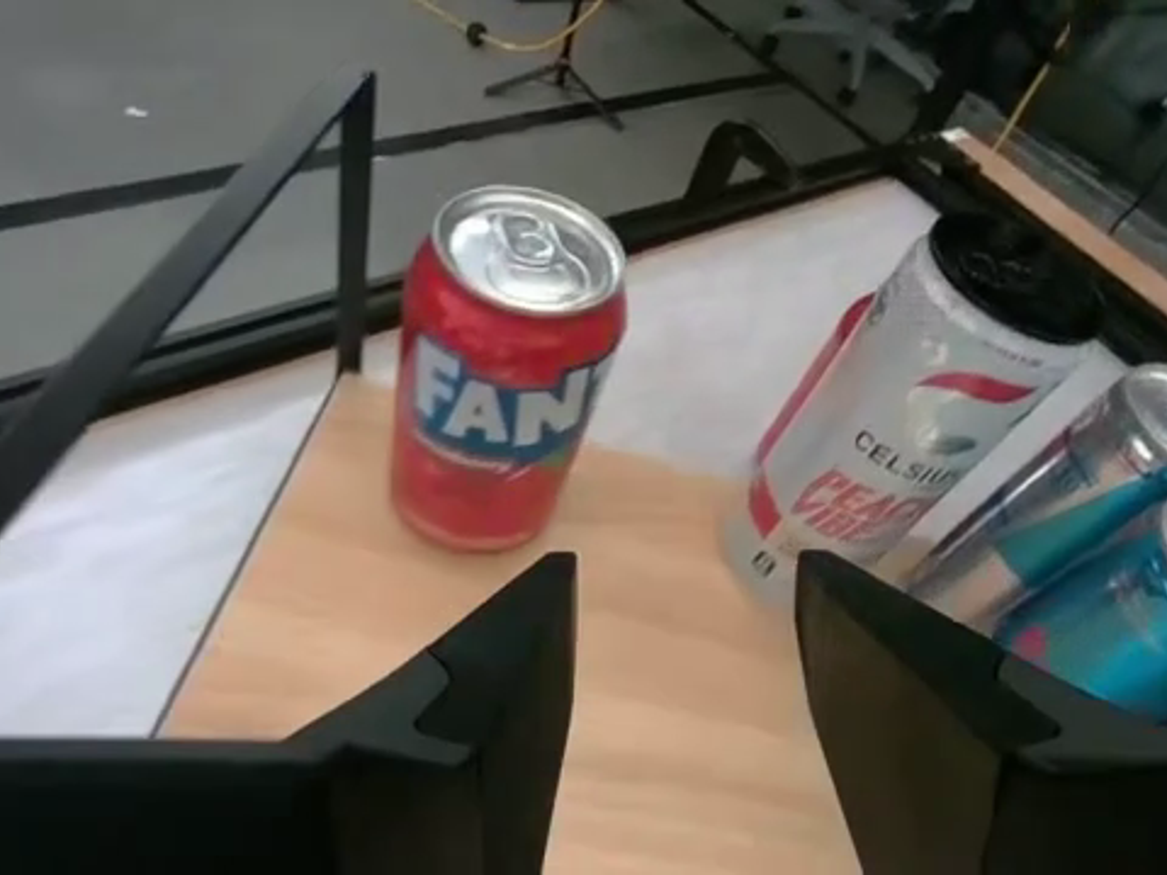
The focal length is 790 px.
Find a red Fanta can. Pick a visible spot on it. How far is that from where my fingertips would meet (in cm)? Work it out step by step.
Where the fingertips would meet: at (683, 583), depth: about 11.0 cm
Red Fanta can: at (511, 368), depth: about 21.3 cm
Forward = object depth - fingertip depth = 21.3 - 11.0 = 10.3 cm
Right of the fingertips: about -3.7 cm
Down from the fingertips: about -4.0 cm
Distance = sqrt(forward^2 + right^2 + down^2) = sqrt(10.3^2 + (-3.7)^2 + (-4.0)^2) = 11.7 cm
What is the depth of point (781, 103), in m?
2.633
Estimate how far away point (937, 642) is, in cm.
7.6
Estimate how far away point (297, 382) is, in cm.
37.6
